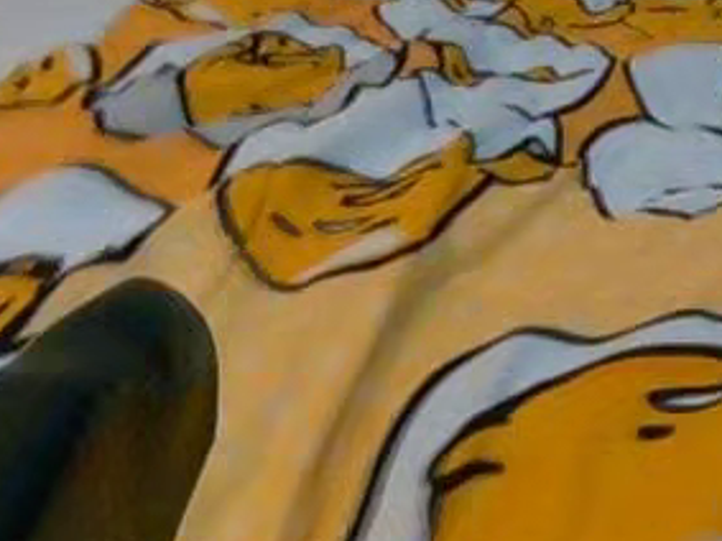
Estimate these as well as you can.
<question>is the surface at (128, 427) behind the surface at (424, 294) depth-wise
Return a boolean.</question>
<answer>false</answer>
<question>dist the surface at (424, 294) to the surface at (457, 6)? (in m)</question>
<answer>0.427</answer>
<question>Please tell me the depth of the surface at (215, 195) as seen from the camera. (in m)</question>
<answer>0.457</answer>
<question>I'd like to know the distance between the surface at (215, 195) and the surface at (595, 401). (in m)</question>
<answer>0.198</answer>
